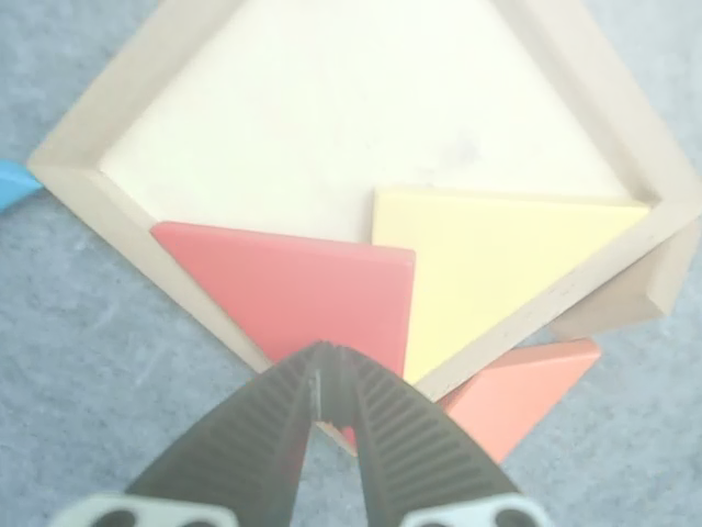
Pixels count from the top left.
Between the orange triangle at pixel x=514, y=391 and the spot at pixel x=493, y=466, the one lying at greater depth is the orange triangle at pixel x=514, y=391.
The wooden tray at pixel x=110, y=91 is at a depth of 11 cm.
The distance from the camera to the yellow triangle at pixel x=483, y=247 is 13 cm.
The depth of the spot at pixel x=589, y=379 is 15 cm.
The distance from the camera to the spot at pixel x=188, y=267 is 13 cm.
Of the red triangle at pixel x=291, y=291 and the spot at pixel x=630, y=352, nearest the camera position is the red triangle at pixel x=291, y=291.
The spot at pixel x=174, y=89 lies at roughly 12 cm from the camera.
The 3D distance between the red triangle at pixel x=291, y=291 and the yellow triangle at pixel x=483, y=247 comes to 5 cm.
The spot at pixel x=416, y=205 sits 12 cm from the camera.
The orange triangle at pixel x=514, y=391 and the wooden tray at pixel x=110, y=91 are 13 cm apart.
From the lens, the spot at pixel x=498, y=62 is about 12 cm away.
